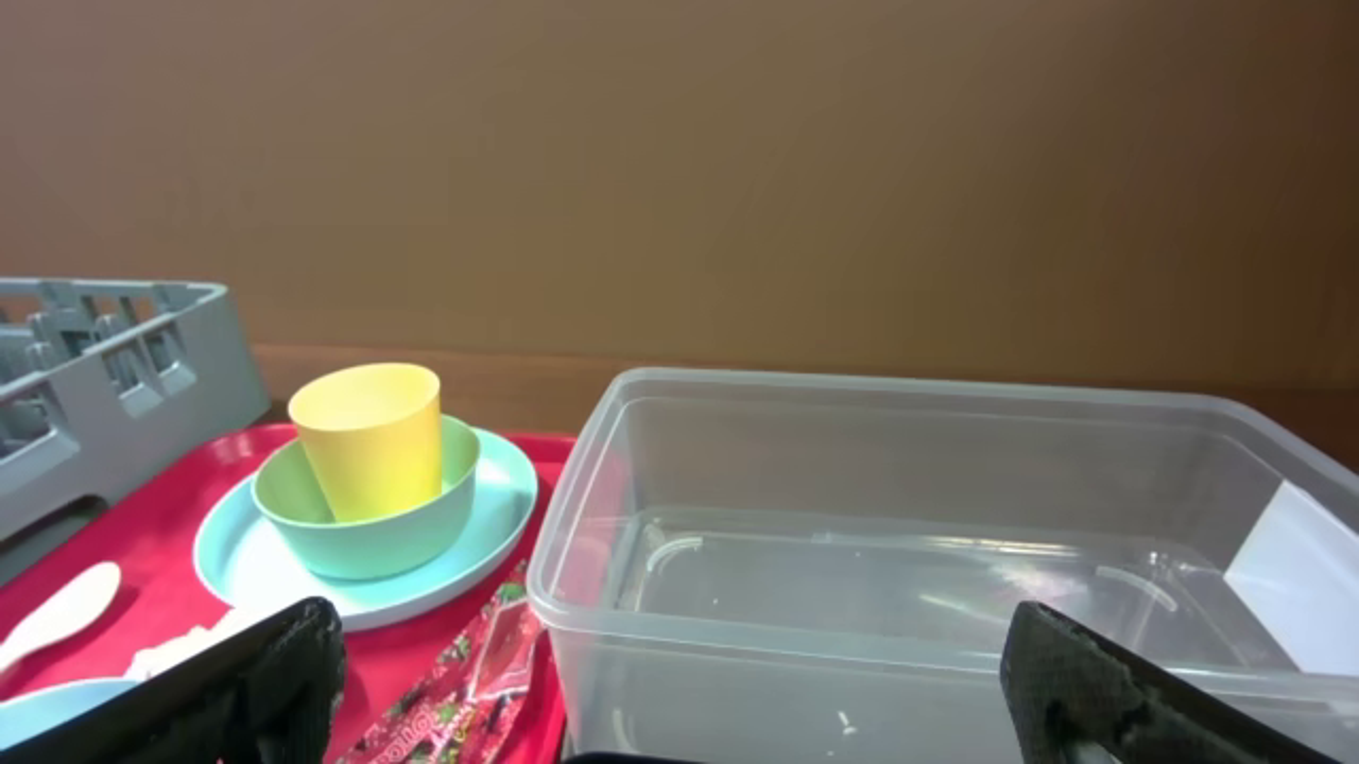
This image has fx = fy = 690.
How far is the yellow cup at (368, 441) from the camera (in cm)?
33.0
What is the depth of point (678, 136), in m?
0.542
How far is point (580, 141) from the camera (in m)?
0.551
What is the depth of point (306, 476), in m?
0.376
